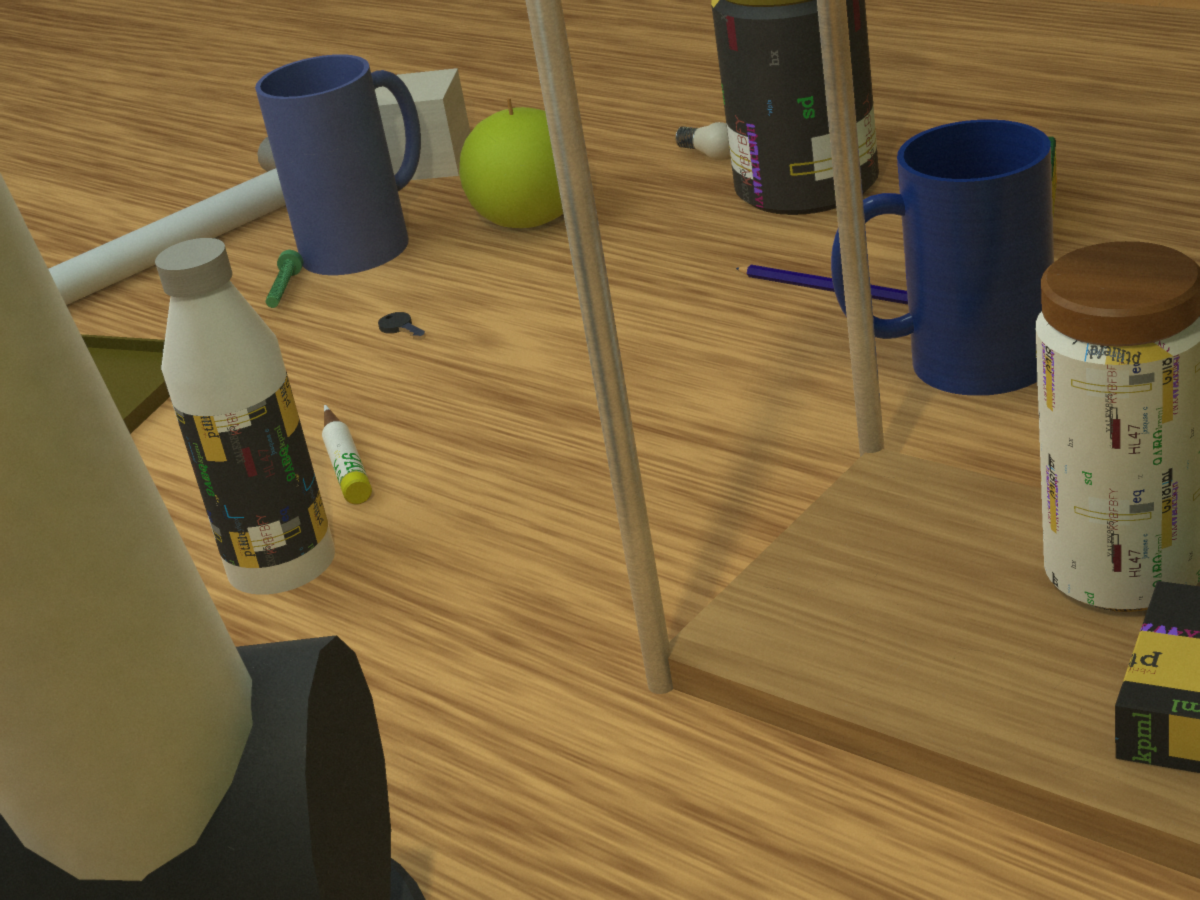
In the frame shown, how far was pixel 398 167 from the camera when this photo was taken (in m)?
1.245

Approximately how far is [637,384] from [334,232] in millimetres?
255

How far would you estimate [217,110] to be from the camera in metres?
1.424

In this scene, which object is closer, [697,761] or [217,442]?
[697,761]

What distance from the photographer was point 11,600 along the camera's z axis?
0.442 metres

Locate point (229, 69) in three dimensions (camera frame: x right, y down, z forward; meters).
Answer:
(-0.297, -0.305, 1.501)

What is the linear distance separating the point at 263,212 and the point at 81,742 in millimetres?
781

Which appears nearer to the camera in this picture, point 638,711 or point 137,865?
point 137,865

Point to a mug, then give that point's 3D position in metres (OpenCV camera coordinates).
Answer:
(339, 160), at (-0.153, -0.170, 1.101)

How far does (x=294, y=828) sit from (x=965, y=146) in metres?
0.533

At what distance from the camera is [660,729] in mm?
736

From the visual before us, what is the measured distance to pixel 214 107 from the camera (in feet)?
4.693

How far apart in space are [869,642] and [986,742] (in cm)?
7.4

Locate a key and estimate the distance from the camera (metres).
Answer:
[400,325], 1.061 metres

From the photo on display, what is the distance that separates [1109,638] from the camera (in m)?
0.717

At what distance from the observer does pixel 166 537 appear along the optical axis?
0.487 m

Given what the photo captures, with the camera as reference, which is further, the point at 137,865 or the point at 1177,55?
the point at 1177,55

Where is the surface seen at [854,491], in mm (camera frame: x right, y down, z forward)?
(112, 18, 828)

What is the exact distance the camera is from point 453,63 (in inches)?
56.38
